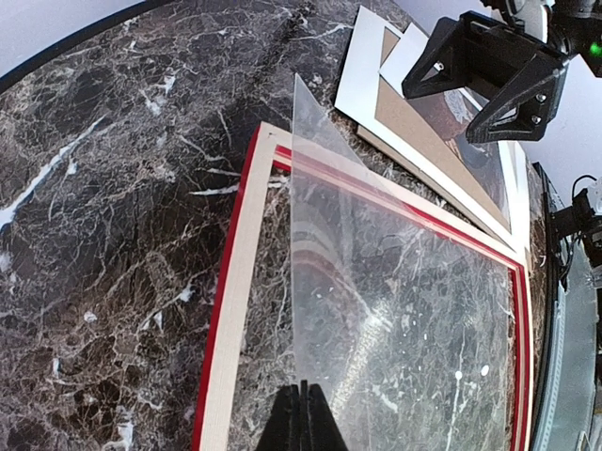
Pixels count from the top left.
the surface at (225, 341) depth from viewpoint:
171 millimetres.
nearer of the surface at (388, 143) and the surface at (272, 242):
The surface at (272, 242).
point-to-point distance the surface at (388, 143)–the surface at (66, 228):
302 millimetres.
camera depth of the surface at (66, 228):
162 millimetres.
sensor-to-surface at (270, 286) distance:
217 millimetres.
3D distance between the surface at (138, 306) and the surface at (270, 286):
88 millimetres.
the surface at (247, 289) distance from lens:
188 millimetres.
